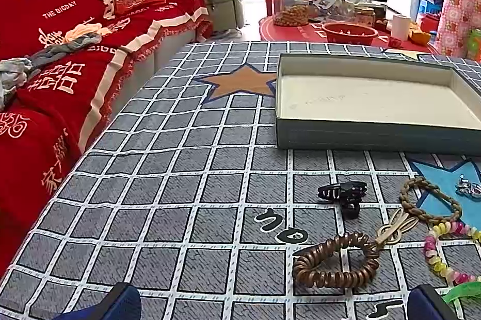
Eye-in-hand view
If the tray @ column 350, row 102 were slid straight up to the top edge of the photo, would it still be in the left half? no
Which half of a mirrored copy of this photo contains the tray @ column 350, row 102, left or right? left
